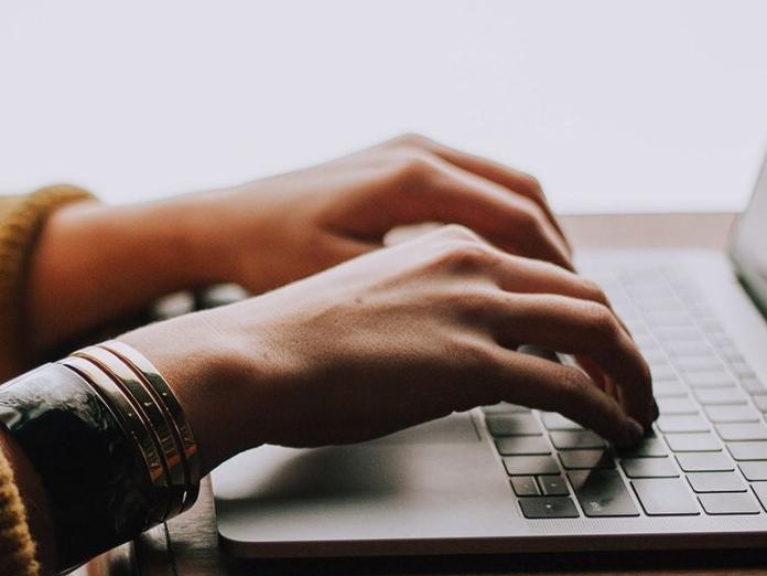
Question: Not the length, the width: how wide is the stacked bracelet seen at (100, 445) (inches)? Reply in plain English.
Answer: The stacked bracelet seen at (100, 445) is approximately 2.5 inches in width.

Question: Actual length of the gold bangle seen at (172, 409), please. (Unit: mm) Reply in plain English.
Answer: Judging from the image, the gold bangle seen at (172, 409) is about 55 millimeters long.

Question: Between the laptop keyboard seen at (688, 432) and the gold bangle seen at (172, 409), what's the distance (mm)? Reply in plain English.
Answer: The real-world distance between the laptop keyboard seen at (688, 432) and the gold bangle seen at (172, 409) is approximately 200 millimeters.

